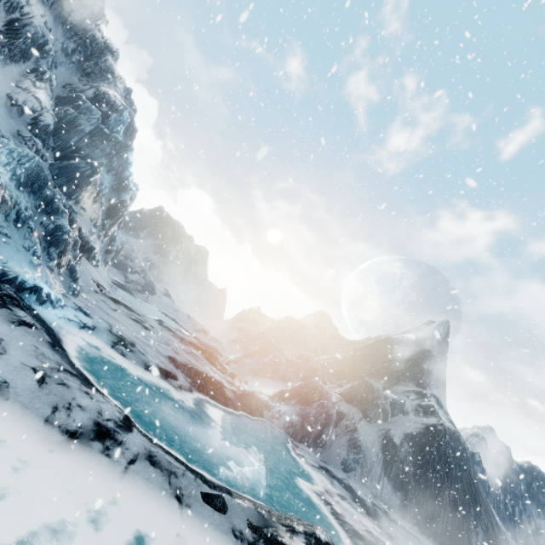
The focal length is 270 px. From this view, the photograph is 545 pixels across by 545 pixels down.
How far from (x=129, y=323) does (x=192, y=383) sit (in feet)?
24.6

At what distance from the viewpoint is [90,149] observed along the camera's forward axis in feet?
94.8

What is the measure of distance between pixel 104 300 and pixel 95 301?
240 cm

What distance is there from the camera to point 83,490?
5.25 metres

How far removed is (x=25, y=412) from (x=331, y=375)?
4753 centimetres

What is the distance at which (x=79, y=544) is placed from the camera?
14.5ft

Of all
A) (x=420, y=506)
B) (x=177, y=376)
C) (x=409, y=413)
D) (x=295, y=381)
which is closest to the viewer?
(x=177, y=376)

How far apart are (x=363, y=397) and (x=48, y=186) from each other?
37174mm

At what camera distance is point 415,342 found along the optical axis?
5575 cm

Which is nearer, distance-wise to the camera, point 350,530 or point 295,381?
point 350,530

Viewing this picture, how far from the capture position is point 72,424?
6203 millimetres

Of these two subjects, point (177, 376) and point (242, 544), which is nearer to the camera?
point (242, 544)

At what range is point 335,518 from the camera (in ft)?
42.9

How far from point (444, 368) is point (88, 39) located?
251 ft

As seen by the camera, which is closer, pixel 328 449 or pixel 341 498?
pixel 341 498

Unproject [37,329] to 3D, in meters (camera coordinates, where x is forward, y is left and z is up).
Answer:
(8.64, 7.47, -1.82)

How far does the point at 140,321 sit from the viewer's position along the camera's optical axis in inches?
930

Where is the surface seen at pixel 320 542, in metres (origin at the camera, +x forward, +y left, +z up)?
(7.71, -1.36, -7.62)

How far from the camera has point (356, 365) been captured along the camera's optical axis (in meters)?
50.5

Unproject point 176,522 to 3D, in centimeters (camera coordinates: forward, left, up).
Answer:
(600, 211, -550)

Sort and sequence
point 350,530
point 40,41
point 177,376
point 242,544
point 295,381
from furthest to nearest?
1. point 295,381
2. point 40,41
3. point 177,376
4. point 350,530
5. point 242,544

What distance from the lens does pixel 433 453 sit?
2856 centimetres

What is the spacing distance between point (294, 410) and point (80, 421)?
25.0 m
